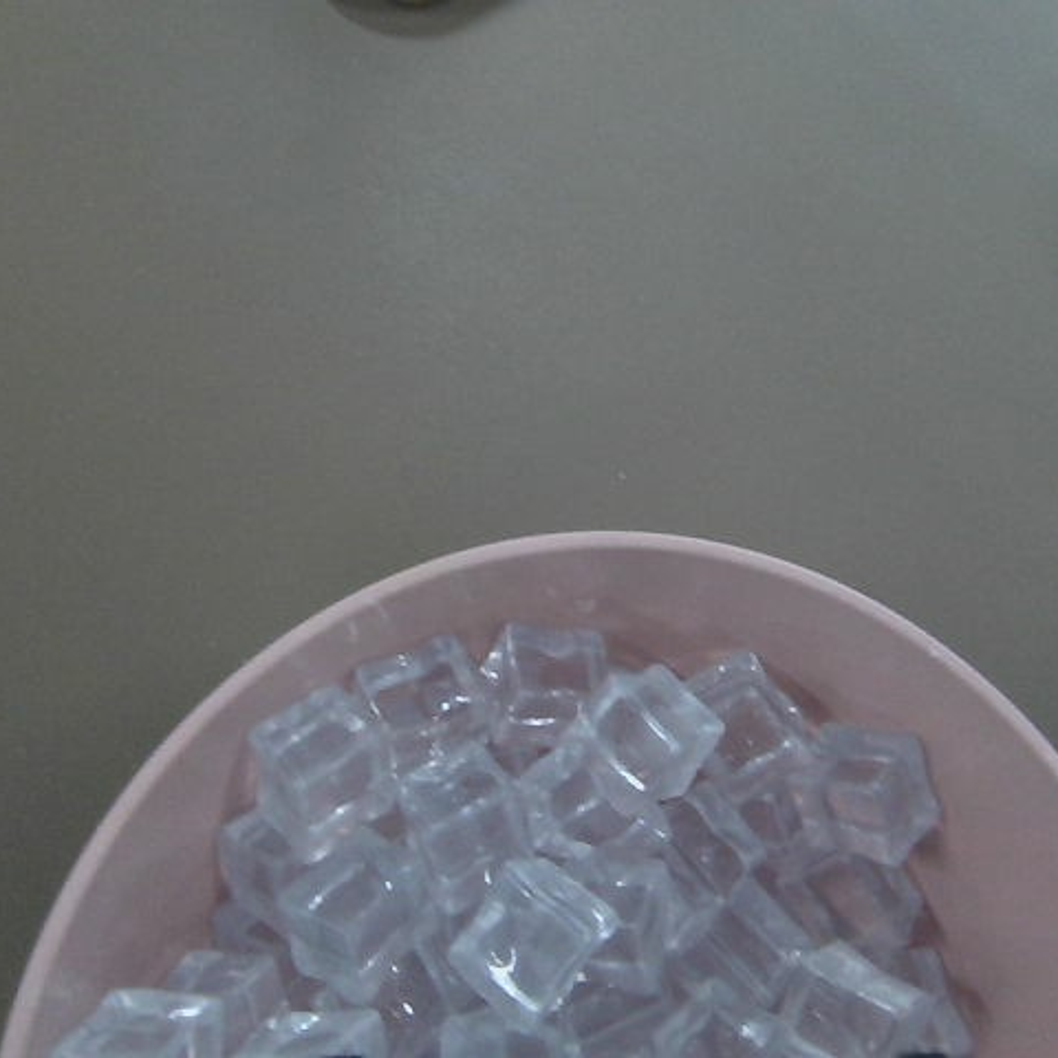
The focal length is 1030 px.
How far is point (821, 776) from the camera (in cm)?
22.2
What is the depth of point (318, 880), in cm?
20.6
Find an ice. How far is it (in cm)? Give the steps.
Position in the image: (534, 935)
Edges: (486, 997), (572, 880)
Size in pixels = sqrt((572 - 486)**2 + (997 - 880)**2) = 145 px
Real size ~ 2.8 cm
Depth = focal length * real size / size in pixels = 1030 * 2.8 / 145 = 19.9 cm
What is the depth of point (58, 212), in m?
0.328
